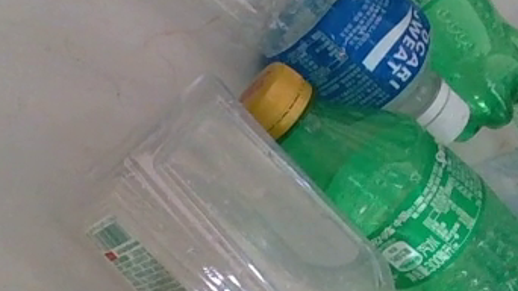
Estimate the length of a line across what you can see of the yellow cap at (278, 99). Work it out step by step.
True size ~ 2.2 cm
Opposite edges: (256, 79), (299, 117)
Apparent size = sqrt((299 - 256)**2 + (117 - 79)**2) = 57 px
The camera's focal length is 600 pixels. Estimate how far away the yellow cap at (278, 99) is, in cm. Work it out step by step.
Distance from the camera = focal length * true size / apparent size = 600 * 2.2 / 57 = 23.2 cm
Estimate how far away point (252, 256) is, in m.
0.171
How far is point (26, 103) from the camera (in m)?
0.216
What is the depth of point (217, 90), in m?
0.186
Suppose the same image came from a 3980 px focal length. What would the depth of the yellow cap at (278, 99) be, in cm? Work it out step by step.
Distance from the camera = focal length * true size / apparent size = 3980 * 2.2 / 57 = 153.6 cm
